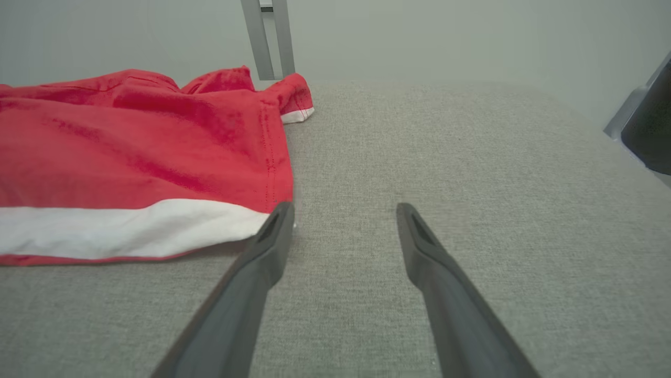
Prompt: distance camera pixel (152, 34)
In centimeters, please. No need to be exact. Just the number.
Response: 58

Prompt: Can you see the garment? Answer yes or no.
Response: yes

Prompt: Need depth of pixel (121, 35) from the camera. In centimeters, please. No need to be exact. Just the number.
Response: 59

